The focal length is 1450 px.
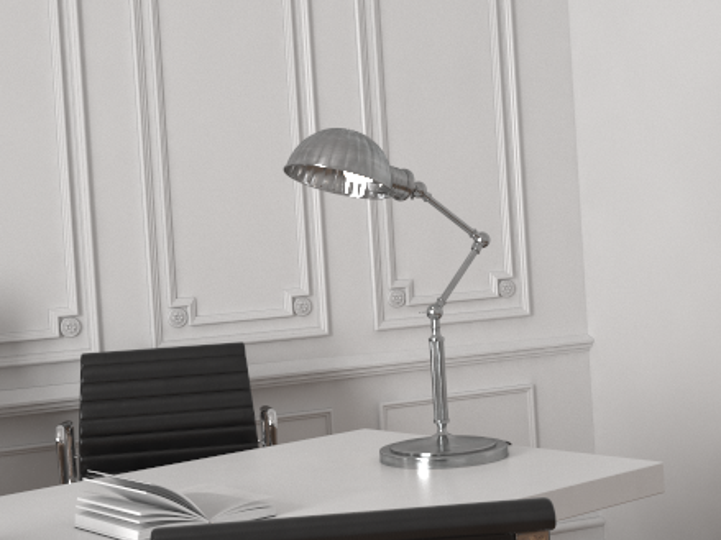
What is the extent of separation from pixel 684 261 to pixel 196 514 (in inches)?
108

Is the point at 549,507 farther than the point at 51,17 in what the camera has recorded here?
No

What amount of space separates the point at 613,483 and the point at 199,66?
2277 mm

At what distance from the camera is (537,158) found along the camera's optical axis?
5.05 meters

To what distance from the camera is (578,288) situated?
5.12 meters

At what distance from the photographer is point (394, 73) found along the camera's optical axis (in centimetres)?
481

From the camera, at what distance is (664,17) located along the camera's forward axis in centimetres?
478

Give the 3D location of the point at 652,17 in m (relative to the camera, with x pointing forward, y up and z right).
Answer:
(4.82, 0.84, 0.97)

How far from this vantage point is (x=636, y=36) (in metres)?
4.87

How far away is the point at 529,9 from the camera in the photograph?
5.03 meters

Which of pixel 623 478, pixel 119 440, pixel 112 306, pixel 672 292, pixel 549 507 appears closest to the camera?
pixel 549 507

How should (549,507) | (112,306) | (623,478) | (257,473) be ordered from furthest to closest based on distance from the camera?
(112,306)
(257,473)
(623,478)
(549,507)

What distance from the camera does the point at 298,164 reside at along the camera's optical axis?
284cm

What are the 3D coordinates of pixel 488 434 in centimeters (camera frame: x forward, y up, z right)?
(497, -56, 44)

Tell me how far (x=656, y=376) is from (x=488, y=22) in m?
1.33

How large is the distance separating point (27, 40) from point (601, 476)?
7.84 feet

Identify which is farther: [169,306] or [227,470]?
[169,306]

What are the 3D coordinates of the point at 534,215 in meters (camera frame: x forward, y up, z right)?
(5.04, 0.19, 0.60)

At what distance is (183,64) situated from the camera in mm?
4507

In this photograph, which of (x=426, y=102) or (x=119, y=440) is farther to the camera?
(x=426, y=102)

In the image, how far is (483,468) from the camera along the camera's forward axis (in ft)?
9.52

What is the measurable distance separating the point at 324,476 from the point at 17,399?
5.38 feet

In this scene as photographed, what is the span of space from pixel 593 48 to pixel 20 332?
2173mm
